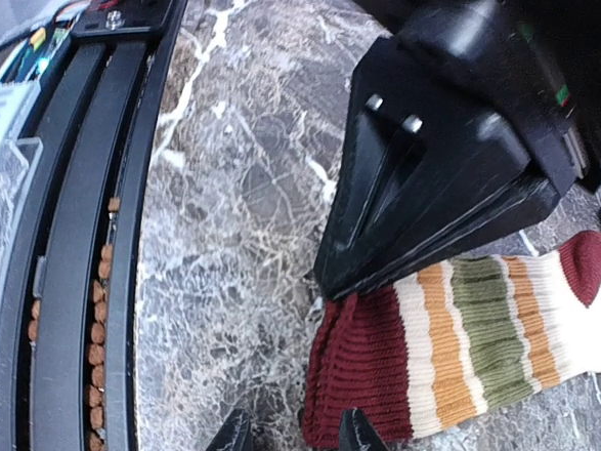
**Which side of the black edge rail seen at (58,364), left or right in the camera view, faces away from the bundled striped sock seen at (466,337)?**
Left

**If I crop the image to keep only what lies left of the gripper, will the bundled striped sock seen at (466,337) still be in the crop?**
No

